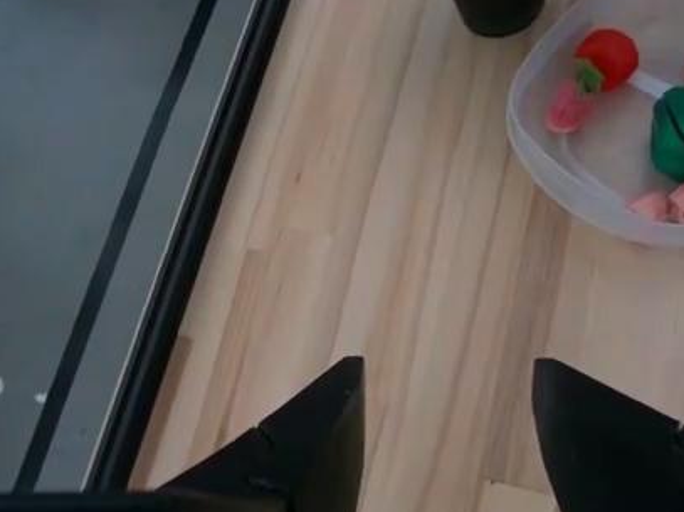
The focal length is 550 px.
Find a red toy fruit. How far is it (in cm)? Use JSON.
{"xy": [607, 52], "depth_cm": 34.4}
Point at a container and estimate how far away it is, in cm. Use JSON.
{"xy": [589, 167], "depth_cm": 36.2}
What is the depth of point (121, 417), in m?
0.397
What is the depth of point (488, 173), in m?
0.385
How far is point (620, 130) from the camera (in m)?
0.363
